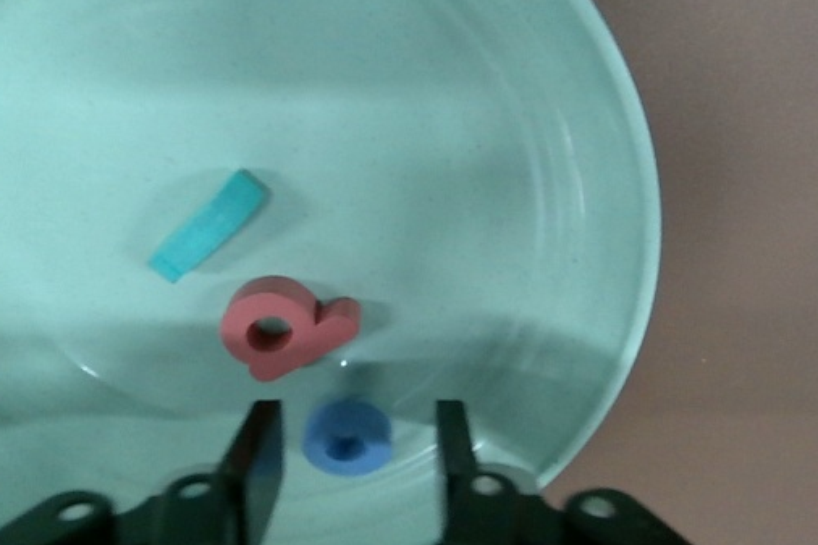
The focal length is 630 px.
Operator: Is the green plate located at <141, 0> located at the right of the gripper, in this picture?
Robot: no
